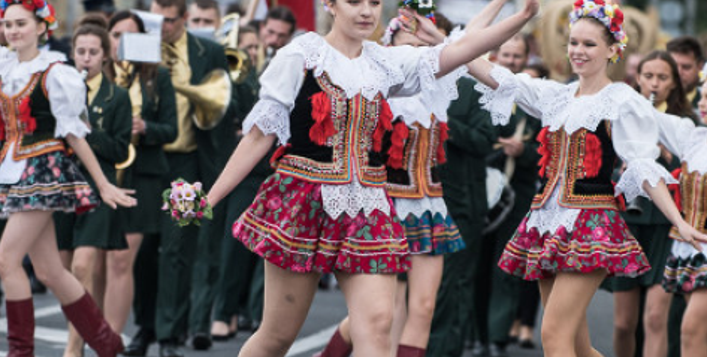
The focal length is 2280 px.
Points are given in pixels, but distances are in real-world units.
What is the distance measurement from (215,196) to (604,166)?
1.94 meters

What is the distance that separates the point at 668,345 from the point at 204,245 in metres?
3.34

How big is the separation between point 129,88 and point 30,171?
1.75 metres

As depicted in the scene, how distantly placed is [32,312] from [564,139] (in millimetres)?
3269

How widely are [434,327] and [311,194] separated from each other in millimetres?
4163

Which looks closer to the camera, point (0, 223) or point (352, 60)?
point (352, 60)

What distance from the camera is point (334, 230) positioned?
8.50m

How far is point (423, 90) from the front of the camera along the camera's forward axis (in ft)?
28.8

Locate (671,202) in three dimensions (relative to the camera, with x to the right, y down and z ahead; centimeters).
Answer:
(134, 10, 962)

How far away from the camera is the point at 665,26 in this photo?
65.4m

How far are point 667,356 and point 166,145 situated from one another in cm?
341

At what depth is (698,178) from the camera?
1108 cm

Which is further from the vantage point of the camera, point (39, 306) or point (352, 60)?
point (39, 306)

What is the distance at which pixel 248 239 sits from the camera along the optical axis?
8.56 meters

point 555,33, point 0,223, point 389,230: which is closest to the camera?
point 389,230

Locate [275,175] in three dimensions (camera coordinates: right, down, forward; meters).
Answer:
(-0.30, -0.01, 8.67)

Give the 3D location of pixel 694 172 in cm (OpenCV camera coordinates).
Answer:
(165, -3, 1111)

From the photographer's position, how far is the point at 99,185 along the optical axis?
1128cm

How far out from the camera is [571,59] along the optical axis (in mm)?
9732

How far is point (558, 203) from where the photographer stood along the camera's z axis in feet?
31.6

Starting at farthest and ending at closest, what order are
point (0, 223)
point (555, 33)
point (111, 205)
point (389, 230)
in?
point (555, 33) > point (0, 223) > point (111, 205) > point (389, 230)

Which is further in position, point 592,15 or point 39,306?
point 39,306

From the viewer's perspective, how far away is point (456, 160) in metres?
12.6
